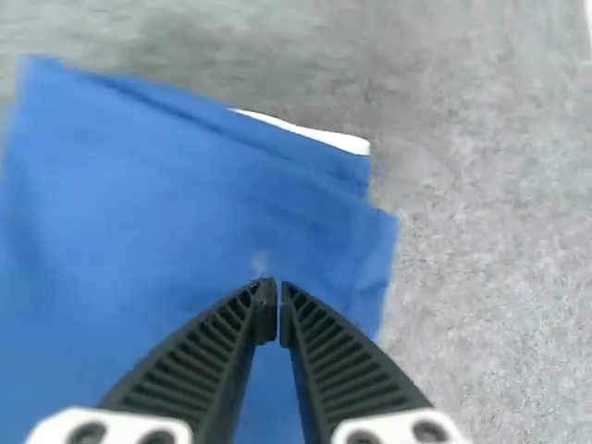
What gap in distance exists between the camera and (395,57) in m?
0.259

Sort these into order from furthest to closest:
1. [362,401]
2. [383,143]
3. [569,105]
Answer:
1. [569,105]
2. [383,143]
3. [362,401]

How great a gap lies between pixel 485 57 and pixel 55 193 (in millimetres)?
265

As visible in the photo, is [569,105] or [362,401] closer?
[362,401]

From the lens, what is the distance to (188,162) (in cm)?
21.0

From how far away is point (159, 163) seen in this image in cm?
20.8

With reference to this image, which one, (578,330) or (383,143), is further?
(578,330)

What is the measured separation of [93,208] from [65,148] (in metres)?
0.031

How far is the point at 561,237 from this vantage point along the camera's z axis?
0.979 ft

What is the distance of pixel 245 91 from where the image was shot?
0.781ft

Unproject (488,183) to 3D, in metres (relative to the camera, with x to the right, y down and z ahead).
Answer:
(0.123, -0.026, 0.281)

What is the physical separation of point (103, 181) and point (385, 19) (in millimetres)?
188

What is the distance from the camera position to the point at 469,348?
0.941 feet

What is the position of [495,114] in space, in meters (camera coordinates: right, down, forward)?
(0.127, -0.072, 0.279)

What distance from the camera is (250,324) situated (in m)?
0.113

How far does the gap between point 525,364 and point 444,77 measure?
20.9cm

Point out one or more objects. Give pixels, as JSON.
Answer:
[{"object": "blue shirt", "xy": [139, 231]}]

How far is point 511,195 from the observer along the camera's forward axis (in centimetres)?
28.6
